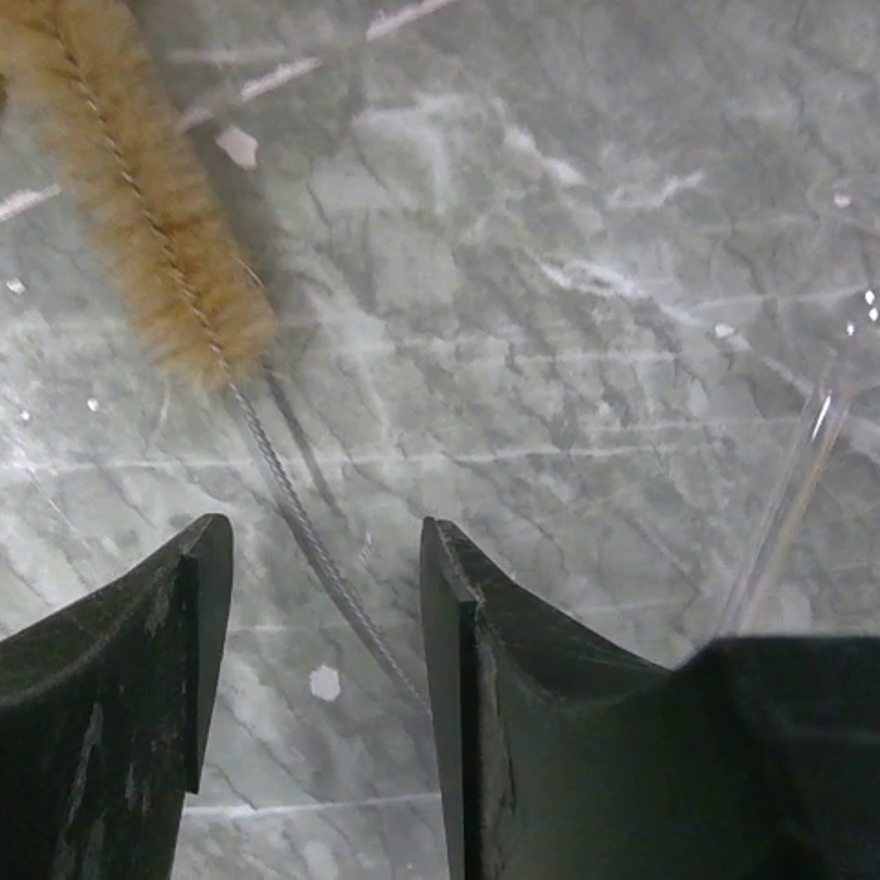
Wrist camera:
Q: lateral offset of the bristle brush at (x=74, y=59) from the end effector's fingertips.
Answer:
0.049 m left
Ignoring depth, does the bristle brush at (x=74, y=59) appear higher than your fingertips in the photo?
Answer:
yes
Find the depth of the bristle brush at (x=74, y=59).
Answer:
about 0.153 m
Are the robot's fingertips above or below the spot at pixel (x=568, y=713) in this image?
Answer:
above
